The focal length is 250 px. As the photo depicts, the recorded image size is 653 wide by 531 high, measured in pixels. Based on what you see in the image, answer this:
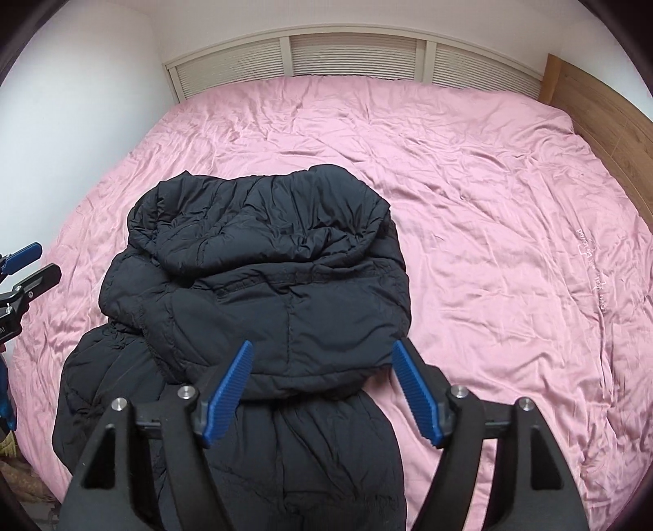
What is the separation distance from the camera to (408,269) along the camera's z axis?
38.4cm

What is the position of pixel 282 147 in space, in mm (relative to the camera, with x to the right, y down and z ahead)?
(-102, -326, 575)

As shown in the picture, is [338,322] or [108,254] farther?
[108,254]

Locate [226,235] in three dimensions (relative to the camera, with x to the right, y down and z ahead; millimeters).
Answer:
(-112, -47, 277)

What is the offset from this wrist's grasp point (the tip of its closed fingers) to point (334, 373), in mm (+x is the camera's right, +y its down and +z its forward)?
(11, 62, 110)

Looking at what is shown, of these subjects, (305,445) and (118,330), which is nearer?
(305,445)

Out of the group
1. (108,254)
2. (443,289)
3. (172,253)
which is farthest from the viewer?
(108,254)

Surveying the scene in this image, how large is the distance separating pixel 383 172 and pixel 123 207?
2.196 feet

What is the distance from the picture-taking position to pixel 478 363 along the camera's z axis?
0.959 feet

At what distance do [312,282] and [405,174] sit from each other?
0.379m

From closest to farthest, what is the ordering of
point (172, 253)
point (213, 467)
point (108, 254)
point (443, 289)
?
point (213, 467) → point (172, 253) → point (443, 289) → point (108, 254)

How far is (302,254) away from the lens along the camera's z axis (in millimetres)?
286

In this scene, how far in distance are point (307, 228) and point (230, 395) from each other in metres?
0.275

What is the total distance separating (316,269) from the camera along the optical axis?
280mm

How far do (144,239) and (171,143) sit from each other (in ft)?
1.875

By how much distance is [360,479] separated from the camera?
20.7 cm

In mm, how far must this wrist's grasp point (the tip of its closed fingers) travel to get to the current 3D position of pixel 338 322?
128

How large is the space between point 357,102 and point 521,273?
0.737m

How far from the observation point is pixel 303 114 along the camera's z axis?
0.679 metres

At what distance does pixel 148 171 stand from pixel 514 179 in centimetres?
105.5

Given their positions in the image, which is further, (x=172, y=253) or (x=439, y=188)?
(x=439, y=188)

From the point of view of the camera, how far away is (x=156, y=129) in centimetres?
78.5

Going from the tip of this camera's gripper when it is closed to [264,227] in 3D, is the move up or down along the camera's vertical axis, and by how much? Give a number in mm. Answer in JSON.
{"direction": "up", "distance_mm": 94}

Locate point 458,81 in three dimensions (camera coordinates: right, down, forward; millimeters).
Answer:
(730, -1044, 896)

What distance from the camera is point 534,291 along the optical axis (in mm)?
337

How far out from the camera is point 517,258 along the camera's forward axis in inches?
14.42

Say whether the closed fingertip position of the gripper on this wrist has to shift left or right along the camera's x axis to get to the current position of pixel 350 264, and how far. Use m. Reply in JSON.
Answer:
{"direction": "right", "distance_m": 0.032}
